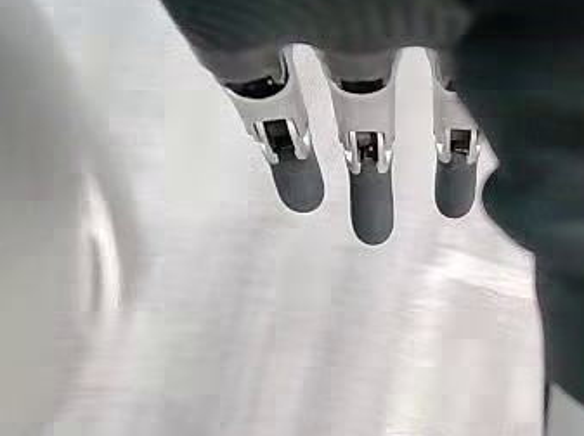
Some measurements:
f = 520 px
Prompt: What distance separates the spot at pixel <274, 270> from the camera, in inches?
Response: About 22.8 inches

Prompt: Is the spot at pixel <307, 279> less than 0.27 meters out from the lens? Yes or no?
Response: No

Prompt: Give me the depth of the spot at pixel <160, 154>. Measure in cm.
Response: About 56.7 centimeters

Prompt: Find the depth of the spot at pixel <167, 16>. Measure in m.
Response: About 0.598 meters

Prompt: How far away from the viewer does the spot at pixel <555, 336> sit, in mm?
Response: About 58 millimeters

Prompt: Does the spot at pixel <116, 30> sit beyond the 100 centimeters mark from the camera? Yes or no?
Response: No

